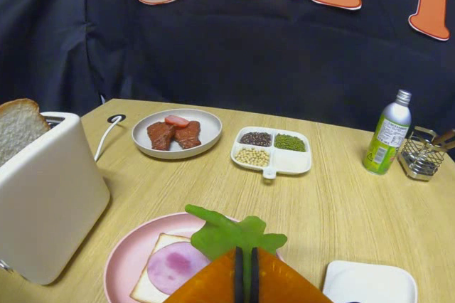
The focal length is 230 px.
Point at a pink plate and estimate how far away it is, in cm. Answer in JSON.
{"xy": [129, 255], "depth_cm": 22.4}
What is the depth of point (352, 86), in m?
0.62
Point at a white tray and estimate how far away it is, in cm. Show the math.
Location: (290, 163)
Edges: (232, 148), (311, 159)
Size in the image = √((311 - 232)² + (159 - 148)²) = 80 px
Real size ≈ 16.1 cm
Depth = focal length · real size / size in the image = 230 · 16.1 / 80 = 46.3 cm
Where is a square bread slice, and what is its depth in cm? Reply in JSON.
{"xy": [145, 293], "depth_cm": 17.8}
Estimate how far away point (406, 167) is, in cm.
44.7
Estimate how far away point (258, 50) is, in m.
0.63
